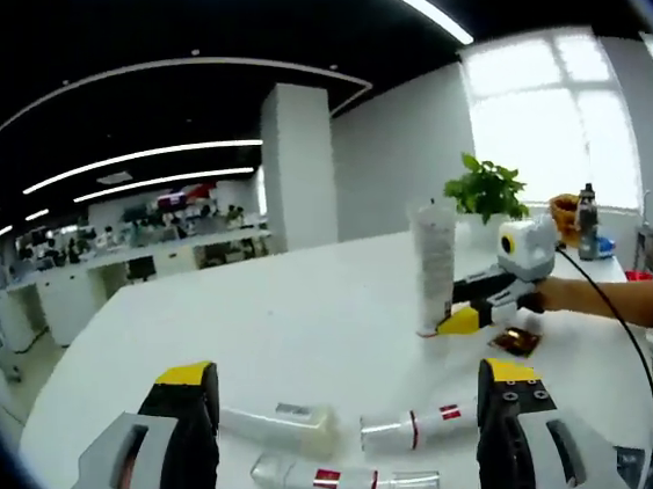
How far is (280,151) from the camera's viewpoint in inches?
104.91

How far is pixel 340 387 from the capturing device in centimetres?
22.9

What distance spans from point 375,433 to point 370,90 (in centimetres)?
383.8

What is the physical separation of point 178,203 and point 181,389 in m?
5.229

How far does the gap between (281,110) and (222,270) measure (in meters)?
2.456

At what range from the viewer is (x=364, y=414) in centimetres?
18.5

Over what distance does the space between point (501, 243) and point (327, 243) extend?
9.140 feet

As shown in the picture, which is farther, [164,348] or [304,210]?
[304,210]

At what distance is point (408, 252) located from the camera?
0.863m

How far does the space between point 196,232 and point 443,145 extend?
3.691 meters

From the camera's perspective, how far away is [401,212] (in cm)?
301.4

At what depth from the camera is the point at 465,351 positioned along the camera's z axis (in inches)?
9.84

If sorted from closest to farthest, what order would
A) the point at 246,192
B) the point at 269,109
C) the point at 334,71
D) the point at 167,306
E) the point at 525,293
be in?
the point at 525,293 < the point at 167,306 < the point at 334,71 < the point at 269,109 < the point at 246,192

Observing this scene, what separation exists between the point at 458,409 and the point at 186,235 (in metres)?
4.279

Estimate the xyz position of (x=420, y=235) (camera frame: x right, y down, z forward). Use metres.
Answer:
(0.096, -0.009, 0.239)

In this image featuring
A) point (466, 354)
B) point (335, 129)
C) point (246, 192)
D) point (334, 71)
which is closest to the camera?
point (466, 354)

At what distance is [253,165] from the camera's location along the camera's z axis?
5026mm

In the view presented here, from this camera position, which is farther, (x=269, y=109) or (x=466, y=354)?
(x=269, y=109)

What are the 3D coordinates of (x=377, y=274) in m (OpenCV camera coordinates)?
(0.134, 0.078, 0.637)

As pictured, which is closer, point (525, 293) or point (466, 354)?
point (525, 293)

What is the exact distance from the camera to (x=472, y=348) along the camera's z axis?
9.95 inches

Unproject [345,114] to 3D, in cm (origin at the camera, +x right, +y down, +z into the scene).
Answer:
(28.3, -218.9, 370.4)

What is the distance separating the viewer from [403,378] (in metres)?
0.230
